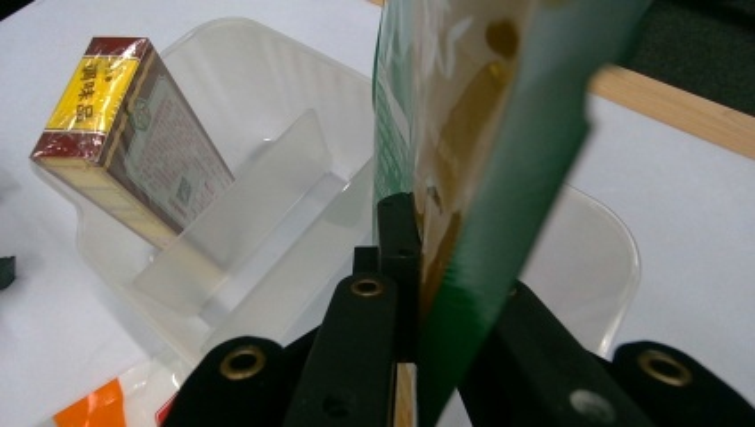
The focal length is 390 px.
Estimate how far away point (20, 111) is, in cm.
30.9
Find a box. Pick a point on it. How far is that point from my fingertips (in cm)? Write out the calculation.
Where the fingertips would meet: at (407, 235), depth ≈ 11.2 cm
Box: at (123, 146), depth ≈ 13.9 cm
Forward = object depth - fingertip depth = 13.9 - 11.2 = 2.7 cm
Right of the fingertips ≈ -10.0 cm
Down from the fingertips ≈ -3.1 cm
Straight-line distance = √(forward² + right² + down²) = √(2.7² + (-10.0)² + (-3.1)²) = 10.8 cm
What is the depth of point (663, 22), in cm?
127.0
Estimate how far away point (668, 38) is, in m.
1.236
